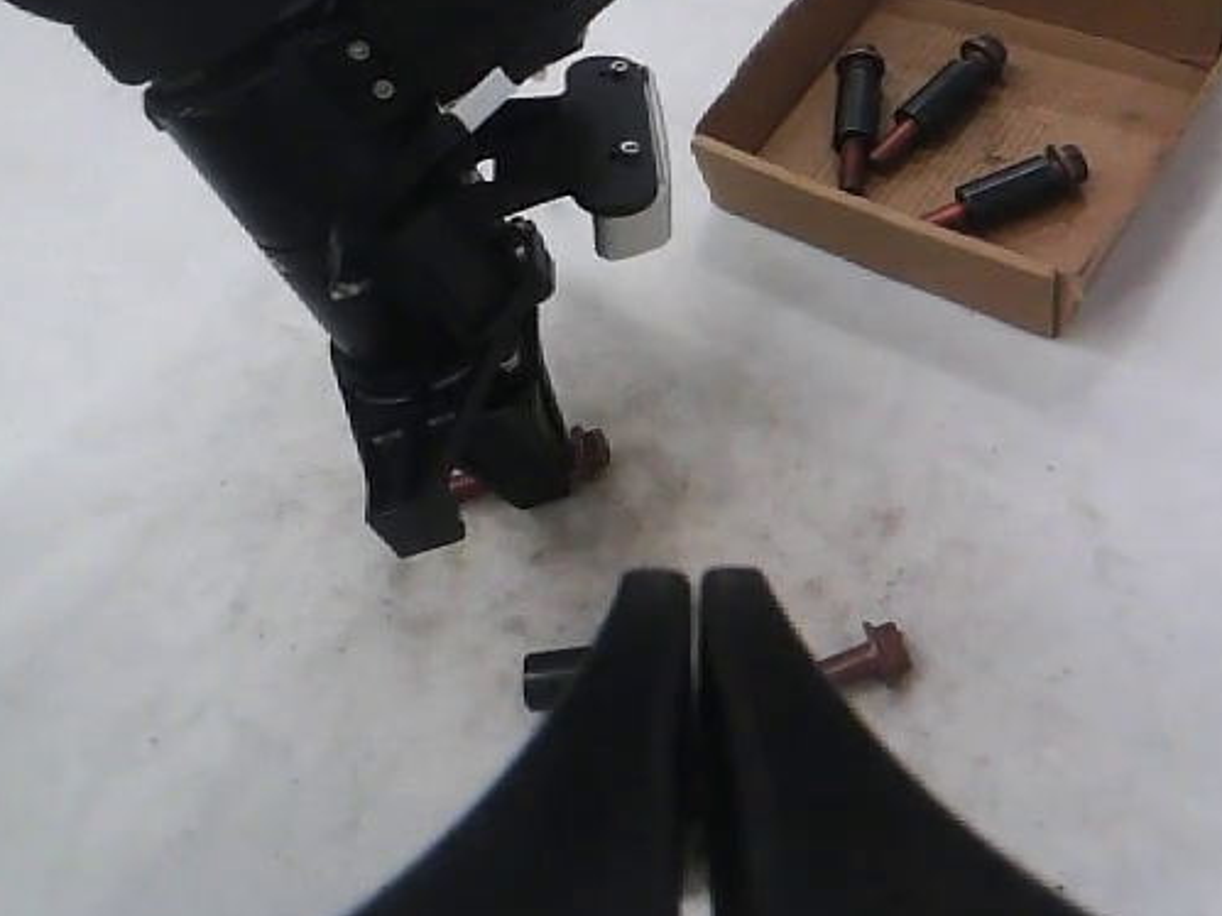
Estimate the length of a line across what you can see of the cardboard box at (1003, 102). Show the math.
Actual size ≈ 16.0 cm
Opposite edges: (785, 13), (1159, 166)
Size in the image = sqrt((1159 - 785)^2 + (166 - 13)^2) = 404 px
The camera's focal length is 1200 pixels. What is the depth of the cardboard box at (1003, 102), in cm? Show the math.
Distance = focal length * actual size / size in the image = 1200 * 16.0 / 404 = 47.5 cm
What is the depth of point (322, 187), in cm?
29.1
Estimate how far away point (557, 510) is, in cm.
42.9
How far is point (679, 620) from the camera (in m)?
0.10
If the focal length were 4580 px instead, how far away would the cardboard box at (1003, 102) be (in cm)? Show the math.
Distance = focal length * actual size / size in the image = 4580 * 16.0 / 404 = 181.4 cm
